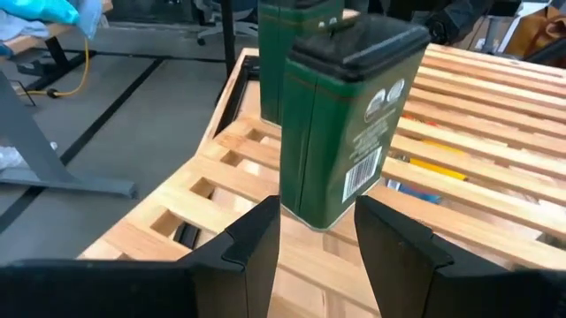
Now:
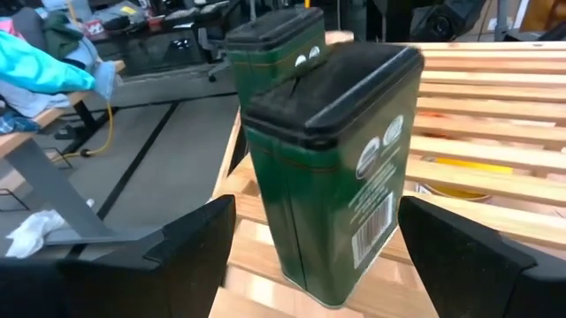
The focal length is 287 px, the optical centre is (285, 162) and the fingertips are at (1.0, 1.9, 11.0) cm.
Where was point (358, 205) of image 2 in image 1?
[358, 145]
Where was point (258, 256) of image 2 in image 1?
[257, 187]
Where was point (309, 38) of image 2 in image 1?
[332, 8]
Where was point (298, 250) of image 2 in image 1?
[303, 172]
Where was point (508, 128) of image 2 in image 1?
[481, 125]
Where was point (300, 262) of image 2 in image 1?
[301, 184]
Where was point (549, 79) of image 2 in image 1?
[518, 92]
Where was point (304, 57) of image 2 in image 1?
[325, 24]
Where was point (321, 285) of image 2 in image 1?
[314, 208]
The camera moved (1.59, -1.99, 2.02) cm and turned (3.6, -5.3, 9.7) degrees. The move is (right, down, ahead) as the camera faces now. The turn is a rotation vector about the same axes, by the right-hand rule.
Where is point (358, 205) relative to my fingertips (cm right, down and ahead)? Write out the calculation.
In image 1: (358, 145)
Lens distortion: small
Without the rotation = (358, 145) rotated by (-3.6, 5.3, -9.7) degrees = (384, 148)
Parallax in y = 148 - 205 = -57 px
Pixels from centre = 148 - 162 = -14 px
Depth = (focal length * move down - pixels from centre * move ahead) / parallax = (287 * (-1.99) - (-14) * 2.02) / (-57) = (-571.13 - (-28.28)) / (-57) = -542.85 / (-57) = 9.5 cm
Right of the camera = (x - centre x) * depth / focal length = (358 - 285) * 9.5 / 287 = 2.4 cm
Down from the camera = (y - centre y) * depth / focal length = (205 - 162) * 9.5 / 287 = 1.4 cm
Offset = (right, down, depth) - fingertips = (2.4, 1.4, 9.5) - (1.0, 1.9, 11.0) = (1.4, -0.5, -1.5) cm
Between the fingers? yes
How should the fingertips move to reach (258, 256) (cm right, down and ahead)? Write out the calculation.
In image 1: (257, 187)
Lens distortion: small
Without the rotation = (257, 187) rotated by (-3.6, 5.3, -9.7) degrees = (290, 207)
Parallax in y = 207 - 256 = -49 px
Pixels from centre = 207 - 162 = 45 px
Depth = (focal length * move down - pixels from centre * move ahead) / parallax = (287 * (-1.99) - 45 * 2.02) / (-49) = (-571.13 - 90.9) / (-49) = -662.03 / (-49) = 13.5 cm
Right of the camera = (x - centre x) * depth / focal length = (258 - 285) * 13.5 / 287 = -1.3 cm
Down from the camera = (y - centre y) * depth / focal length = (256 - 162) * 13.5 / 287 = 4.4 cm
Offset = (right, down, depth) - fingertips = (-1.3, 4.4, 13.5) - (1.0, 1.9, 11.0) = (-2.3, 2.5, 2.5) cm
Between the fingers? no
